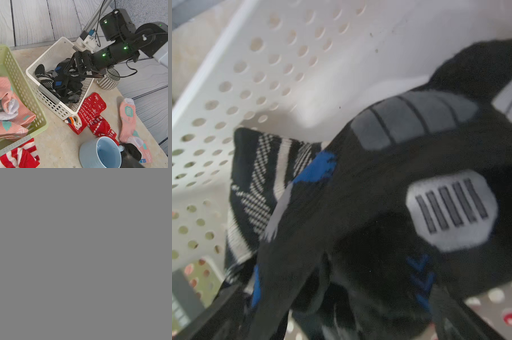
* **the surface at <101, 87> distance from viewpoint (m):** 0.719
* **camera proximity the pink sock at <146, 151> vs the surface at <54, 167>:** surface at <54, 167>
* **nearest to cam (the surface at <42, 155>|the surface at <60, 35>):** surface at <42, 155>
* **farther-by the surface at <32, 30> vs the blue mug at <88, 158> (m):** 0.129
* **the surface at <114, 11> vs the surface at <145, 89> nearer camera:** surface at <114, 11>
